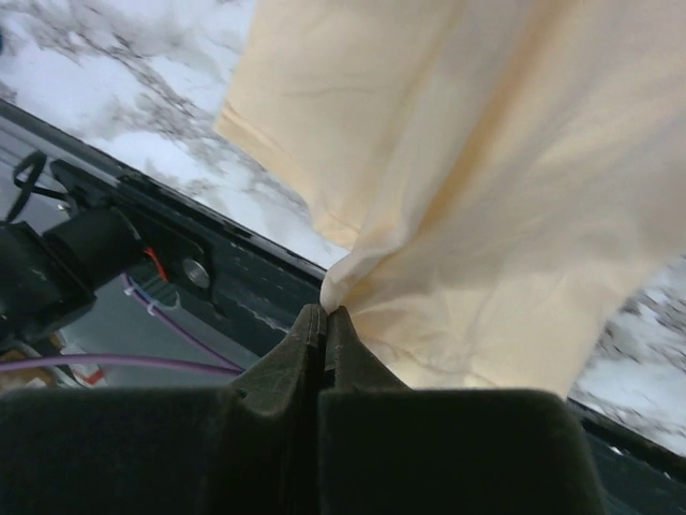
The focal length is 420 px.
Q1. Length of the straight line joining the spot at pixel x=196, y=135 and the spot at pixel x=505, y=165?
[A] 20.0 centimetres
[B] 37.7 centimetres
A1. A

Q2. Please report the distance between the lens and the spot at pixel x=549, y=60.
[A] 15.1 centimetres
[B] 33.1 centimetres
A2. A

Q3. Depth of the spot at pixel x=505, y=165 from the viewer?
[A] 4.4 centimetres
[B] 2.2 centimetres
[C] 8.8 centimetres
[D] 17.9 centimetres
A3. D

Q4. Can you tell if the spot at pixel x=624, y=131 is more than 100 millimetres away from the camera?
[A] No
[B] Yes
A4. B

